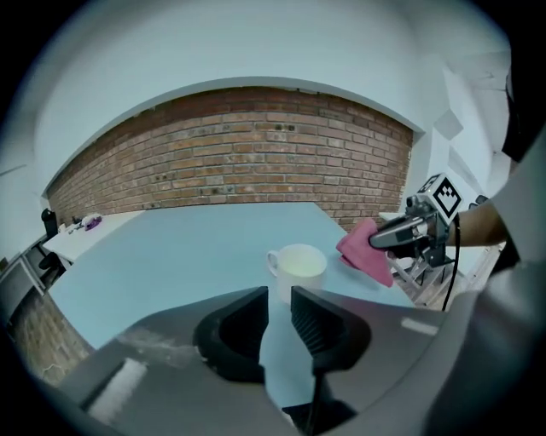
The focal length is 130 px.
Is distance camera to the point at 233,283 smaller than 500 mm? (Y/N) Y
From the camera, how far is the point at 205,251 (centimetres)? 36.0 cm
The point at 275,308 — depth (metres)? 0.208 m
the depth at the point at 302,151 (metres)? 0.677 m
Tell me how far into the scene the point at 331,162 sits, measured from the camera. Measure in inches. 28.1 in
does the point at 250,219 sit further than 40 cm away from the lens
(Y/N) Y
